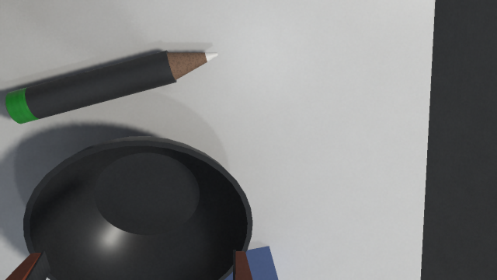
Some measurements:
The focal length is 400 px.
Tell me whether the bowl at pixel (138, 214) is left or right of the end effector.

left

Is the spot at pixel (227, 71) inside 20 cm of the manipulator's finger tips?

yes

Should the TCP slide left or right to align with the marker?

left

I need the offset from my fingertips to the spot at pixel (185, 64) along my own left/right, up/down and forward/back axes.

1.0 cm right, 4.8 cm up and 8.4 cm forward

How far must I translate sideways so my jaws align with the spot at pixel (272, 253)?

5.9 cm right

Still short of the marker after the jaws advance 6 cm straight ahead?

yes

